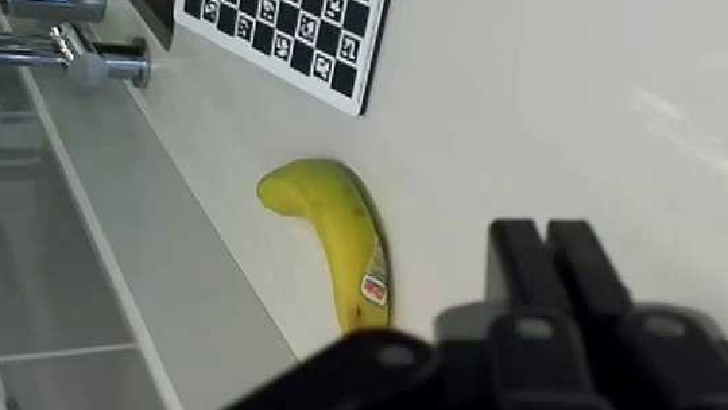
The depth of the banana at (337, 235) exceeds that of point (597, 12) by 168 millimeters.
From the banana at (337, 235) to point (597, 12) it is 234 millimeters.
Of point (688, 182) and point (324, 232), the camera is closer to point (688, 182).
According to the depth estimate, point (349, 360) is 119 millimeters from the camera.
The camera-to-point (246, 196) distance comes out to 826 millimeters.
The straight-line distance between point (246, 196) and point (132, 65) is 282 millimeters.
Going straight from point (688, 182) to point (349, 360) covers 318 millimeters.
